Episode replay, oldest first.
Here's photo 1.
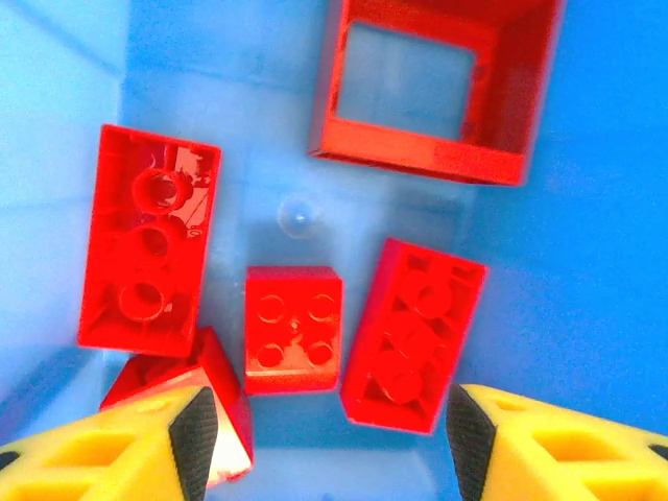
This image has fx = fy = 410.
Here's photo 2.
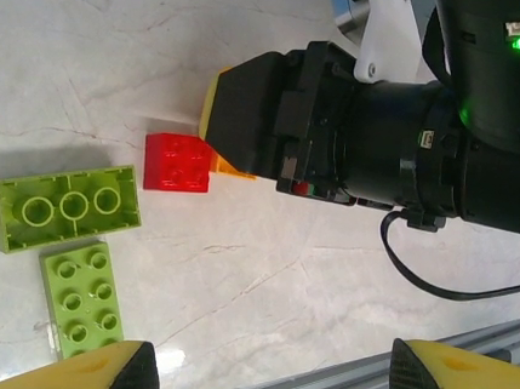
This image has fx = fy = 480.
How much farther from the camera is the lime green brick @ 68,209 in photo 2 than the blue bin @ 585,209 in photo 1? 11.2 cm
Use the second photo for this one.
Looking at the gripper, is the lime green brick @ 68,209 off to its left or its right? left
